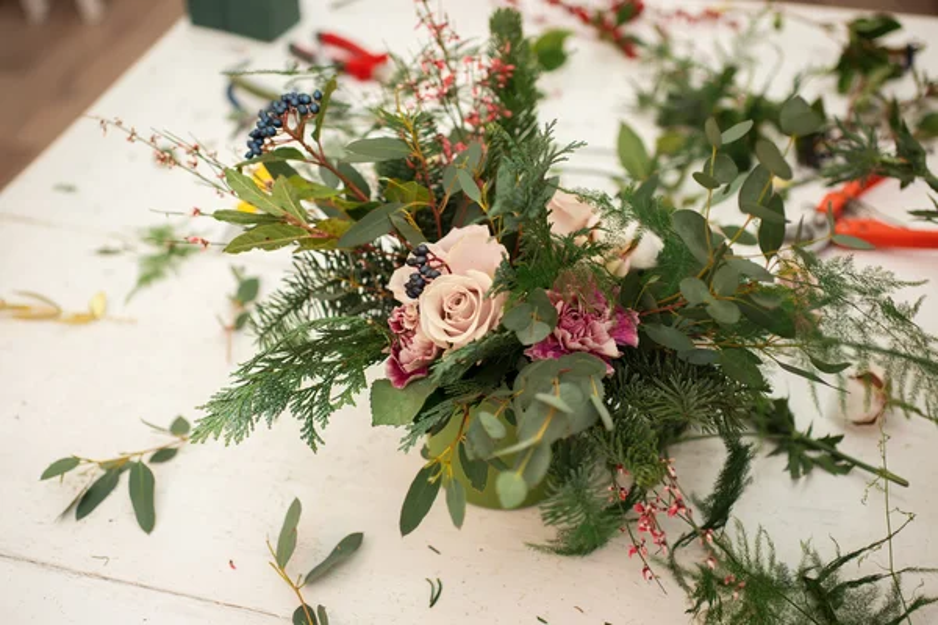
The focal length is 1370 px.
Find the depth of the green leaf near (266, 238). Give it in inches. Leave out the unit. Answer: 33.6
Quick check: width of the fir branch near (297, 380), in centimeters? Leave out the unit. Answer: 6.8
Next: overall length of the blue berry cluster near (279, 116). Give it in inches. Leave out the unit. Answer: 2.4
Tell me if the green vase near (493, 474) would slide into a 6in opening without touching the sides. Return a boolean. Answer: True
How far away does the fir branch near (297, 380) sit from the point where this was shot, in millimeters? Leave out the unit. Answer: 857
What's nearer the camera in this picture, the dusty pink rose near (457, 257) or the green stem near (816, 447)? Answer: dusty pink rose
